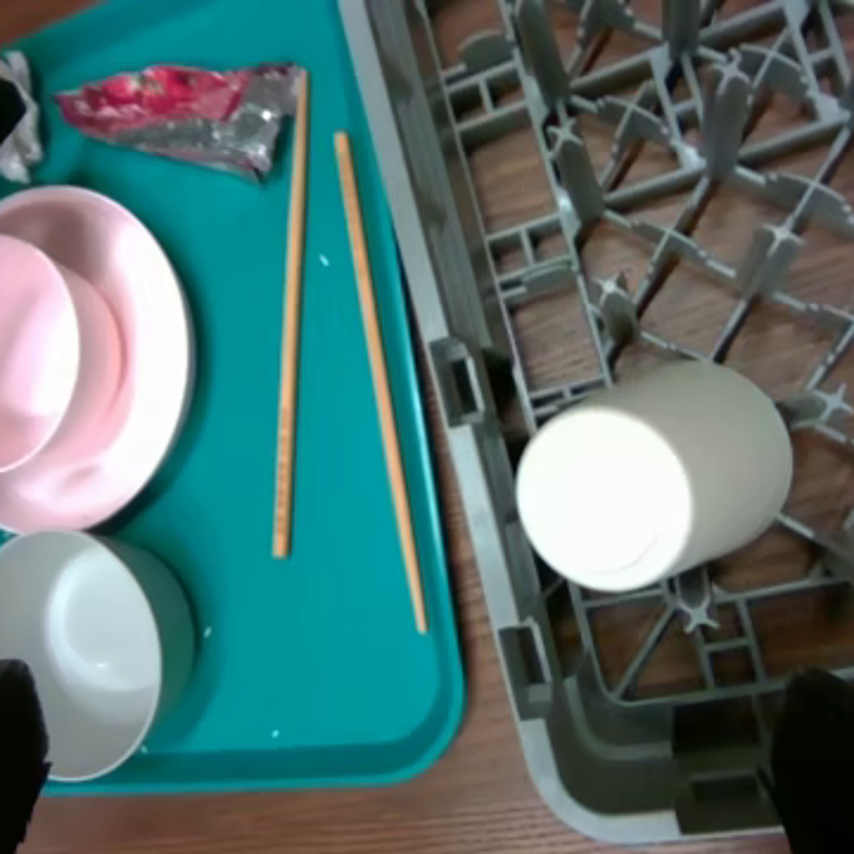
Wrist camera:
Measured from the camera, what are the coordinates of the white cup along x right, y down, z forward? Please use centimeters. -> 7.1, 1.3, 21.7
